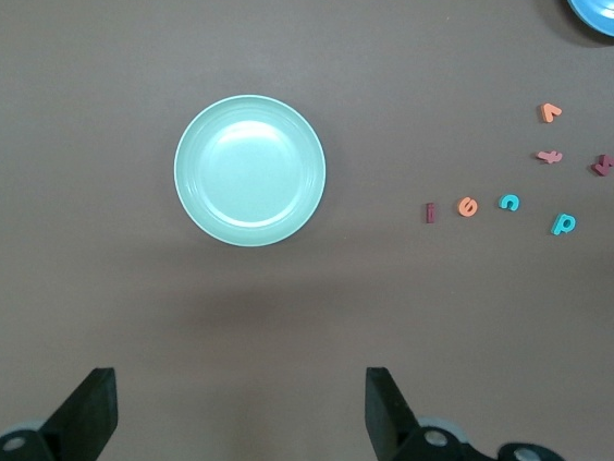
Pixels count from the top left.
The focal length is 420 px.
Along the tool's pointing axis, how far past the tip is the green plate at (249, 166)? Approximately 41.5 cm.
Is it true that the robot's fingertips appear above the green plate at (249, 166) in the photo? No.
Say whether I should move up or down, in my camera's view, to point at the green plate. Up.
